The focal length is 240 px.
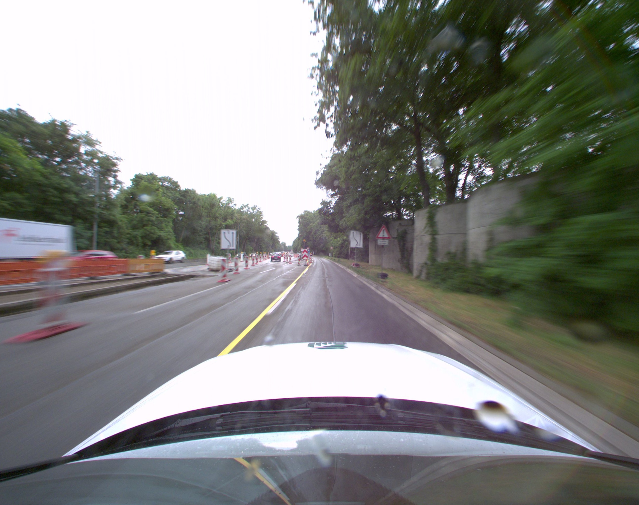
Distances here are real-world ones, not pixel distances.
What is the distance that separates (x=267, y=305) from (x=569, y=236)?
679 centimetres

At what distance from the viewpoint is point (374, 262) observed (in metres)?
26.5

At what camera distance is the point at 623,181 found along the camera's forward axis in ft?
13.7

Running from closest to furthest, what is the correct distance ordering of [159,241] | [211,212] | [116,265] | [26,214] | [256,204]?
[116,265] < [26,214] < [159,241] < [211,212] < [256,204]

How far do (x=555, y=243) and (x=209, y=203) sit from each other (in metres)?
55.5

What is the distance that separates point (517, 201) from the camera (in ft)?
20.2

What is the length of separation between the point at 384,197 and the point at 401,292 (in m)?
13.4

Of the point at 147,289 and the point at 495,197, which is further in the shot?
the point at 147,289

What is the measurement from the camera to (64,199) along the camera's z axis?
22.1m

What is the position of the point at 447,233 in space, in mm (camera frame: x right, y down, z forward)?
(6131, -878, 11869)

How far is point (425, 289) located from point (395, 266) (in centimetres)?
1317

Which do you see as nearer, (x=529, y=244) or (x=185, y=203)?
(x=529, y=244)

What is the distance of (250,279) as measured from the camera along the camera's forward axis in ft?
46.3

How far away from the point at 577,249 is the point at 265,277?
45.8 feet

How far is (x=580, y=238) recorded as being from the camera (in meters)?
3.61

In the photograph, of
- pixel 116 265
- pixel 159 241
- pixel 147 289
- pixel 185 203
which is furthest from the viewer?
pixel 185 203

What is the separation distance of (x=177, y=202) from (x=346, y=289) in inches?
1808

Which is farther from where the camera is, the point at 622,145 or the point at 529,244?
the point at 529,244

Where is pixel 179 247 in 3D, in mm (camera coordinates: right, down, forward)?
(-25814, -550, 42710)

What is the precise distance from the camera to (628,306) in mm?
3547

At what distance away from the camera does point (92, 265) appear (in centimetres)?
1320

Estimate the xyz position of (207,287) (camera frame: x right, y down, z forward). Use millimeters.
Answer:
(-5158, 1600, 10615)

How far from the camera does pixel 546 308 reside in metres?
4.62
